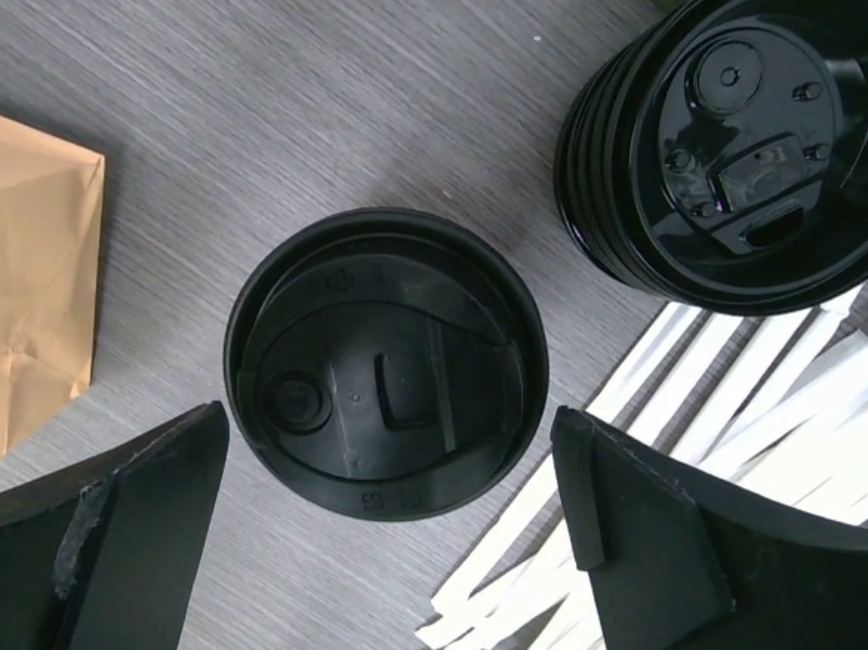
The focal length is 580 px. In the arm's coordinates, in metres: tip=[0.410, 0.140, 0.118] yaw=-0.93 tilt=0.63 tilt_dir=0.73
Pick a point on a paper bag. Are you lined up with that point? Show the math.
Paper bag: pixel (8, 363)
Where the gripper would land if it went straight down: (389, 424)
Offset right in the image ≈ -0.136 m
Offset up in the image ≈ 0.000 m
Image right, in the arm's axes = (cos(yaw), sin(yaw)) = (cos(-0.93), sin(-0.93)) = (0.598, -0.802)
Image up, in the arm's axes = (-sin(yaw), cos(yaw)) = (0.802, 0.598)
Move = offset right · image right + offset up · image up = -0.136 · (0.598, -0.802) + 0.000 · (0.802, 0.598) = (-0.081, 0.109) m
New position = tip + move = (0.410, 0.140) + (-0.081, 0.109) = (0.329, 0.249) m
Distance to move = √((-0.081)² + 0.109²) = 0.136 m
Lined up (within 0.02 m)? 0.136 ≥ 0.02, so no
